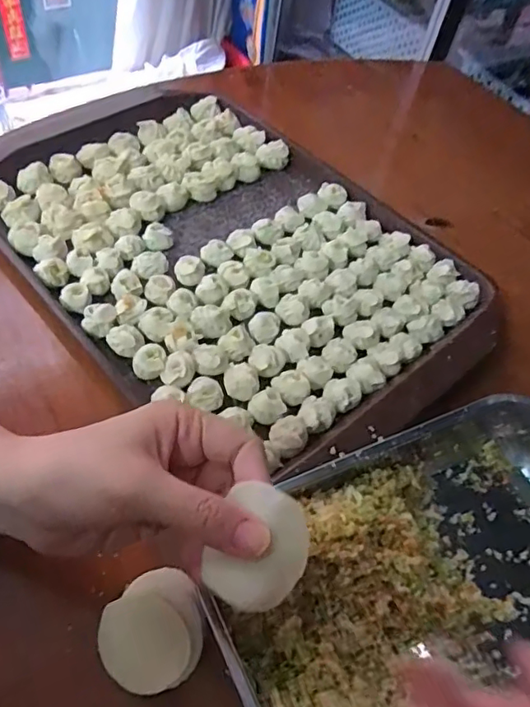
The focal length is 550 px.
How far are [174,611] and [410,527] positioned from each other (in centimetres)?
13.8

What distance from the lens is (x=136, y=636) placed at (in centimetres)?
27.6

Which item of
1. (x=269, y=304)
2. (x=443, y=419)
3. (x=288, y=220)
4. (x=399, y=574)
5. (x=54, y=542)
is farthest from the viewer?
(x=288, y=220)

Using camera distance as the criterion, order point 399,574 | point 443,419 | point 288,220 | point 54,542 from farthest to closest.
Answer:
point 288,220 → point 443,419 → point 399,574 → point 54,542

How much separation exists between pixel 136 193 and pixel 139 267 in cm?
8.7

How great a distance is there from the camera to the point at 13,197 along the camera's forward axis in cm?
46.0

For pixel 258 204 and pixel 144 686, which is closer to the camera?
pixel 144 686

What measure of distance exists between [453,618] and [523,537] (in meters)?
0.08

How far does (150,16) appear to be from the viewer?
4.074ft

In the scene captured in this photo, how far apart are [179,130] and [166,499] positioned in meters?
0.43

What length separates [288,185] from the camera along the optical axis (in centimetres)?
54.2

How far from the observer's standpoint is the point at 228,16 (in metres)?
1.28

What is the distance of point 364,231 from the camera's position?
0.49 m

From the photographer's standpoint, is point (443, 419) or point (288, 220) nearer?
point (443, 419)

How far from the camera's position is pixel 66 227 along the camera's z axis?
44.8 centimetres

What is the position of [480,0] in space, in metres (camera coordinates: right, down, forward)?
(0.342, -0.570, 0.935)

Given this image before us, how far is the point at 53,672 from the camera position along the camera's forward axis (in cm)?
27.9

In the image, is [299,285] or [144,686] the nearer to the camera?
[144,686]

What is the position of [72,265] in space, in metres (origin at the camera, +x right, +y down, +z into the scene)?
(-0.155, -0.070, 0.426)

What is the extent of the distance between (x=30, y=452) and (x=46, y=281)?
20.4 cm

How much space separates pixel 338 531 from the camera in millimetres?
295

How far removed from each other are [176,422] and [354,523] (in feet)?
0.37

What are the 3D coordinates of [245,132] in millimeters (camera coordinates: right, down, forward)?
(-22, -224, 559)
